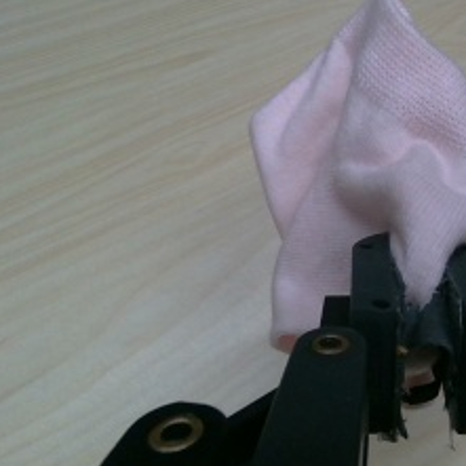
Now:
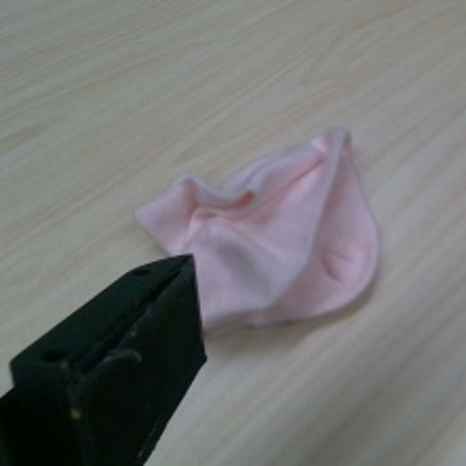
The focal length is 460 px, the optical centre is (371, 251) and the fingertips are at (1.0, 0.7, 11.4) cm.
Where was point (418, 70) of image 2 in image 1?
out of view
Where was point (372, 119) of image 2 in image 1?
out of view
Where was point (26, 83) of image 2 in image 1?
[199, 18]
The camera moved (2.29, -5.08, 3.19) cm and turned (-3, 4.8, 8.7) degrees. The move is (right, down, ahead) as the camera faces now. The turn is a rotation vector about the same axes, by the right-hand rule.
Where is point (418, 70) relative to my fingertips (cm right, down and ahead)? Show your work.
Match in image 1: out of view, so can't triangulate
Estimated depth ~ 23.8 cm
Right of the camera = (x - centre x) * depth / focal length = (418 - 371) * 23.8 / 460 = 2.4 cm
Down from the camera = (y - centre y) * depth / focal length = (70 - 251) * 23.8 / 460 = -9.4 cm
Offset = (right, down, depth) - fingertips = (2.4, -9.4, 23.8) - (1.0, 0.7, 11.4) = (1.4, -10.1, 12.4) cm
Would closing now pinch that exact spot? no
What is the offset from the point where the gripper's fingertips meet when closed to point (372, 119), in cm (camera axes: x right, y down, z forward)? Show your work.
Match in image 1: out of view, so can't triangulate
Estimated depth ~ 22.3 cm
Right of the camera = (x - centre x) * depth / focal length = (372 - 371) * 22.3 / 460 = 0.0 cm
Down from the camera = (y - centre y) * depth / focal length = (119 - 251) * 22.3 / 460 = -6.4 cm
Offset = (right, down, depth) - fingertips = (0.0, -6.4, 22.3) - (1.0, 0.7, 11.4) = (-1.0, -7.1, 10.9) cm
Would closing now pinch that exact spot? no
